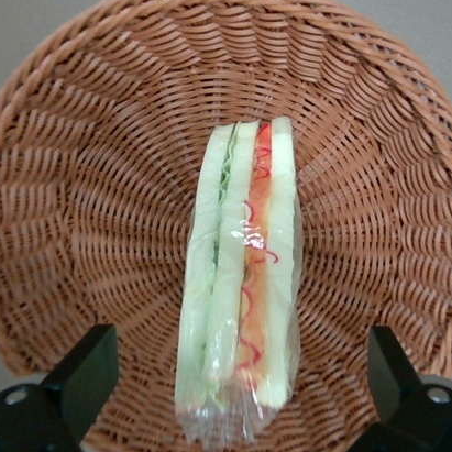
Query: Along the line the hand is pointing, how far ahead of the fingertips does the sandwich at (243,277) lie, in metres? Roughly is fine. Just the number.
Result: 0.03
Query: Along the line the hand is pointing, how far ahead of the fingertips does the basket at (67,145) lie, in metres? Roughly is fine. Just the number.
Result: 0.11
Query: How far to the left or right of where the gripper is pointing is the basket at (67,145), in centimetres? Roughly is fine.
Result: left by 12
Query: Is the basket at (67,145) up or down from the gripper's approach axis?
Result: up
